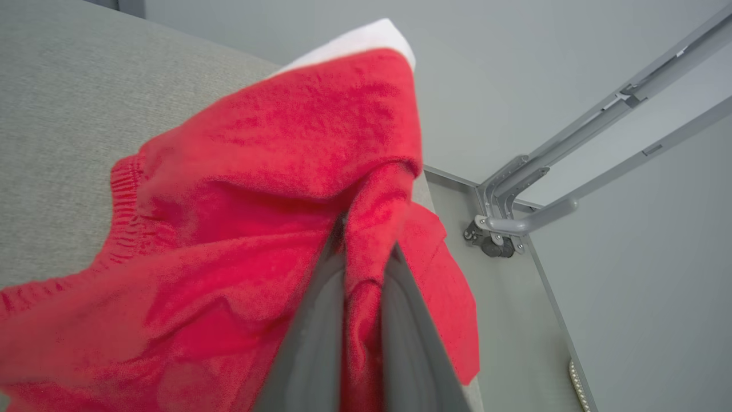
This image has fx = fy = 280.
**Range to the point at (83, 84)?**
~17.4 centimeters.

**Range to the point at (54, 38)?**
~18.3 centimeters.

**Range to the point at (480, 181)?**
~90.3 centimeters.

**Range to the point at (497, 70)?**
~56.9 centimeters.

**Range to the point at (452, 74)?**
~58.5 centimeters.

